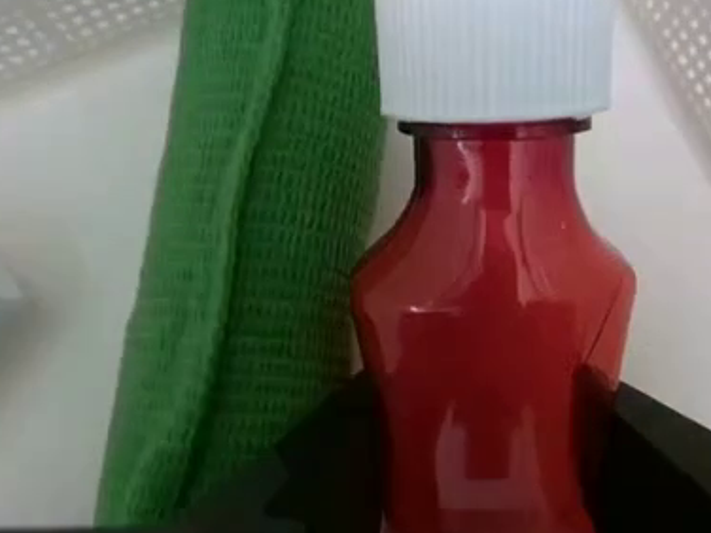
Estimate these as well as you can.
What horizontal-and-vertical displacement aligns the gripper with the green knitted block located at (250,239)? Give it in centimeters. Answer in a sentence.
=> Shift it 3.6cm left and 2.9cm up.
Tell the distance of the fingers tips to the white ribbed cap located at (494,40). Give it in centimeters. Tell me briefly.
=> About 6.1cm straight-line.
